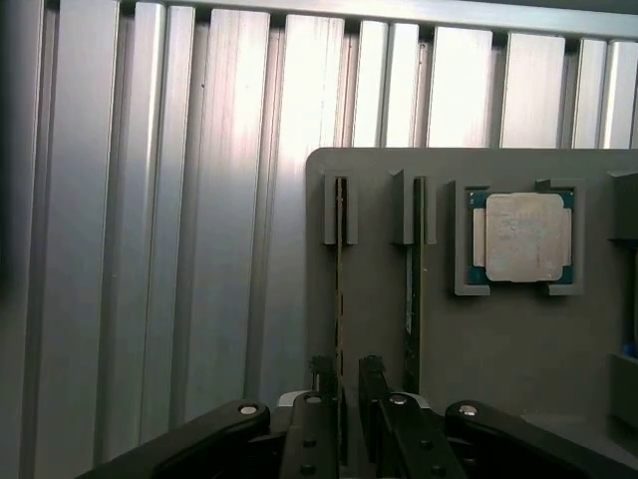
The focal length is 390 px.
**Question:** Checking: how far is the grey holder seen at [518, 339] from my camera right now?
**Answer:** 20.4 cm

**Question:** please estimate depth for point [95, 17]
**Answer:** 20.7 cm

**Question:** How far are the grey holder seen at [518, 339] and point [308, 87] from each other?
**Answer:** 17.4 cm

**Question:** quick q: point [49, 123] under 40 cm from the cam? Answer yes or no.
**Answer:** yes

